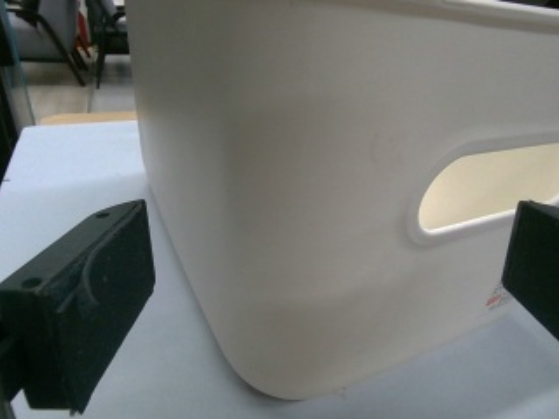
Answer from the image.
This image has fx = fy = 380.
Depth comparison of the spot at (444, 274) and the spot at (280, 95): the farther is the spot at (444, 274).
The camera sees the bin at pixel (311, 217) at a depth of 0.113 m.
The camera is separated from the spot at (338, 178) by 0.107 m.
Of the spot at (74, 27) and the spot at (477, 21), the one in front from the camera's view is the spot at (477, 21).
